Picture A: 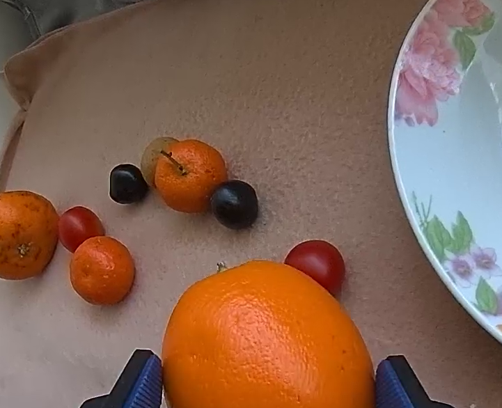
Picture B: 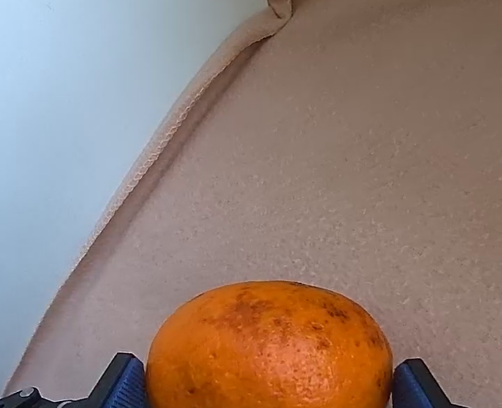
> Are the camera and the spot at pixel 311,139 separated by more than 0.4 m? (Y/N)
N.
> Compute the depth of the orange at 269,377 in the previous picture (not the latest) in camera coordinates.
Maybe 0.099 m.
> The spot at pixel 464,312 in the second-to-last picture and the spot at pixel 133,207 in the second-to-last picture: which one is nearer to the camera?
Closer: the spot at pixel 464,312 in the second-to-last picture
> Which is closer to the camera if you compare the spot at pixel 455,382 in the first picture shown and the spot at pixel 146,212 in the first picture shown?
The spot at pixel 455,382 in the first picture shown is closer.
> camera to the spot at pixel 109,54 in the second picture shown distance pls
Roughly 0.181 m from the viewpoint.
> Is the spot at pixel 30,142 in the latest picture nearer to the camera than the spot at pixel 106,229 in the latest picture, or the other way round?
The spot at pixel 30,142 in the latest picture.
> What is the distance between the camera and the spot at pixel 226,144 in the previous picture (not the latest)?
That's 0.235 m.
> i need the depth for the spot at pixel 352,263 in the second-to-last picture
I'd say 0.173 m.
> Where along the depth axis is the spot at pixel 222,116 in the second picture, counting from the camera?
Roughly 0.211 m.
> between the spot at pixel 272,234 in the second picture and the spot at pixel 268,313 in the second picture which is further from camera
the spot at pixel 272,234 in the second picture
